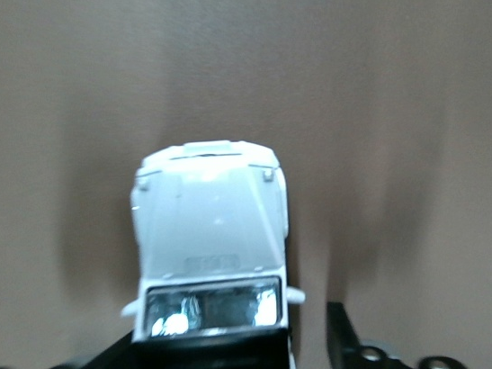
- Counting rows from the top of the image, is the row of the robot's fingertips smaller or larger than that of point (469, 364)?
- The row number is smaller for the robot's fingertips.
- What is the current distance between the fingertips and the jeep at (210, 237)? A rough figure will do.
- The gap is 7 centimetres.
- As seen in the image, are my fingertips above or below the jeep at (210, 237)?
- The fingertips appear below the jeep at (210, 237) in the image.
